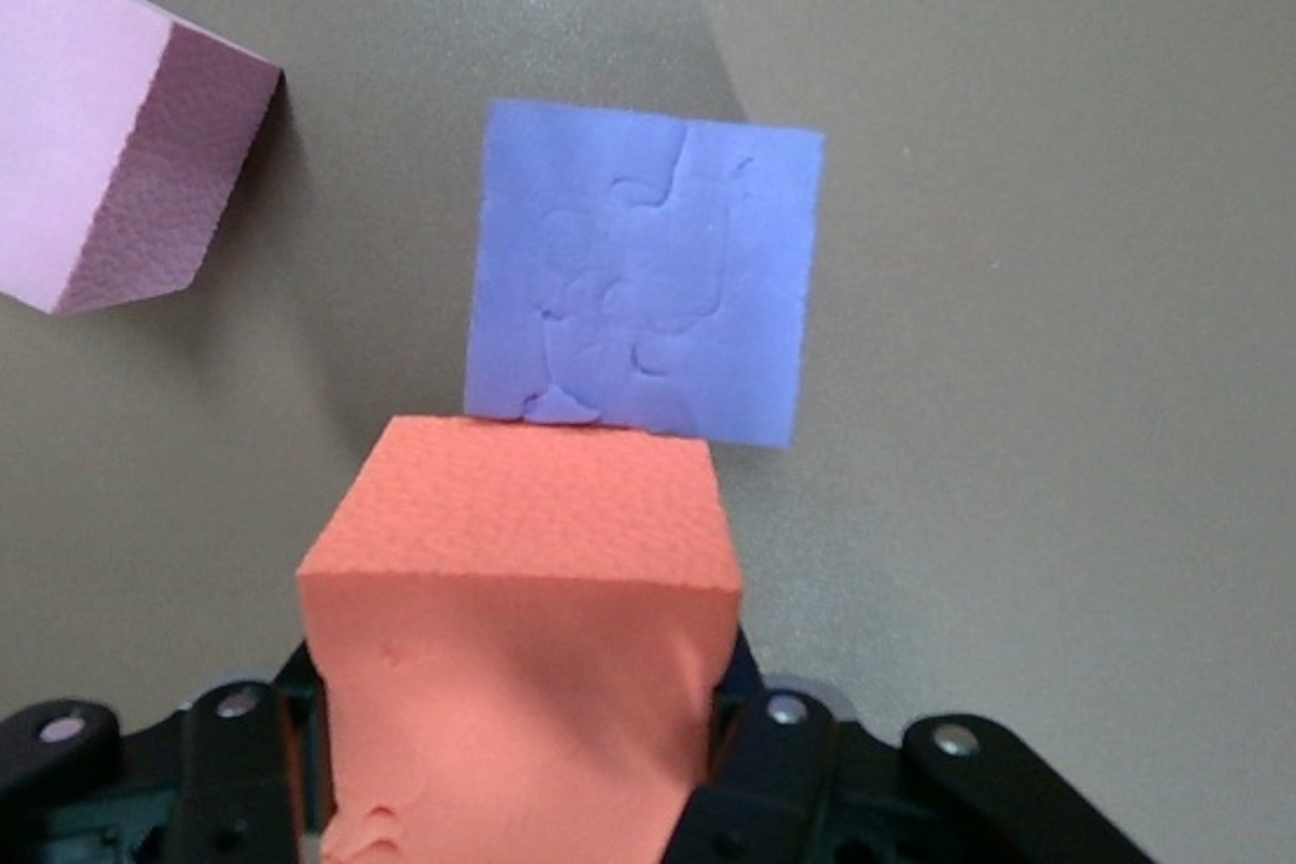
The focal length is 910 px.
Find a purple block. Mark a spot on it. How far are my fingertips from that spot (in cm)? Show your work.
Where the fingertips would meet: pixel (536, 655), depth ≈ 16.4 cm
Purple block: pixel (645, 270), depth ≈ 16.7 cm
Ahead = object depth - fingertip depth = 16.7 - 16.4 = 0.3 cm
Right of the fingertips ≈ 2.0 cm
Down from the fingertips ≈ -7.0 cm
Straight-line distance = √(ahead² + right² + down²) = √(0.3² + 2.0² + (-7.0)²) = 7.3 cm
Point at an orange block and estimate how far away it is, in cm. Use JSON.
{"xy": [521, 656], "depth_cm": 11.7}
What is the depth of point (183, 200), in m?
0.200
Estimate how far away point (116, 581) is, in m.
0.236
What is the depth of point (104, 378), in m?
0.230
